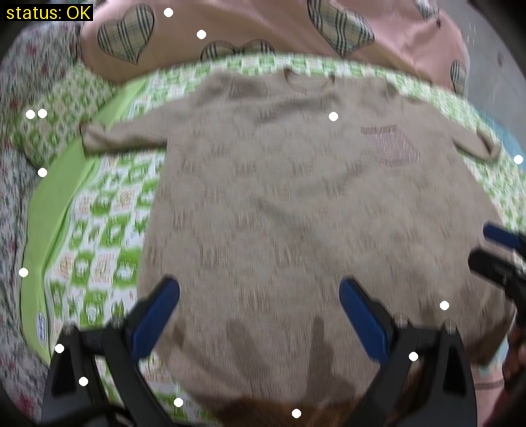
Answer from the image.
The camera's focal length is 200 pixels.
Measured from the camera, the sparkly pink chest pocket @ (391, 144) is twenty-five centimetres away.
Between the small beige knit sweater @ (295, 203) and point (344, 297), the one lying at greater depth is the small beige knit sweater @ (295, 203).
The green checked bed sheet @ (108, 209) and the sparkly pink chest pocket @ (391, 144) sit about forty-one centimetres from each other.
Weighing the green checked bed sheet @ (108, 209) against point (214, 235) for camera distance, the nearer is point (214, 235).
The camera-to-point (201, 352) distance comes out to thirteen centimetres.
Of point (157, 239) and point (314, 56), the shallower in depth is point (157, 239).
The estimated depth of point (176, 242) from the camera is eighteen centimetres.
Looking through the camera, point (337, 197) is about twenty centimetres away.
